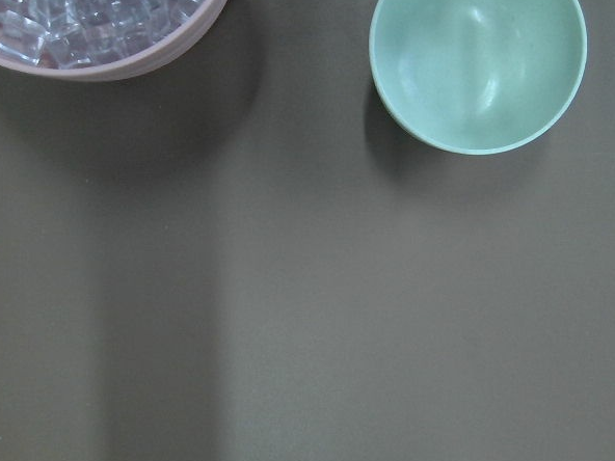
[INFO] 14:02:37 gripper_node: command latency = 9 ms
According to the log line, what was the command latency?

The command latency was 9 ms.

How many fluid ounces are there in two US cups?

There are 16 US fluid ounces in two US cups.

Depth to the point at column 148, row 405, please.

approximately 14.1 in

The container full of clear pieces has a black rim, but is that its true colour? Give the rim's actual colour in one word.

Pink

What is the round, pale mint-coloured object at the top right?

It is an empty bowl.

I want to know how far the green bowl at column 477, row 65 is from the camera.

approximately 13.9 in

distance from camera to the point at column 354, row 218?

approximately 14.1 in

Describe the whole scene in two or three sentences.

Two round containers sit near the top of a plain grey surface. The one at the top left is pink and filled with clear, chunky pieces, while the one at the top right is a pale green bowl with nothing in it. The rest of the surface is bare, with soft shadows across it.

